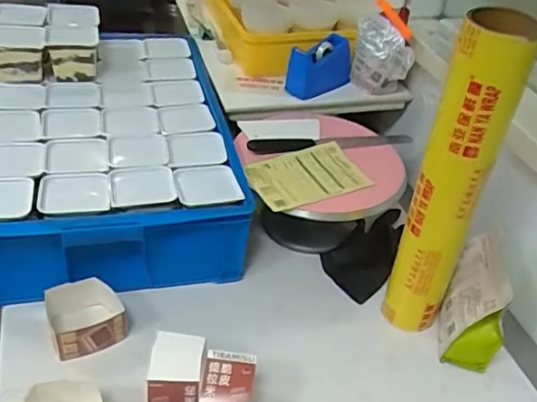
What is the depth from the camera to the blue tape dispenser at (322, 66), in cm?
109.4
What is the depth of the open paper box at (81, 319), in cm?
77.8
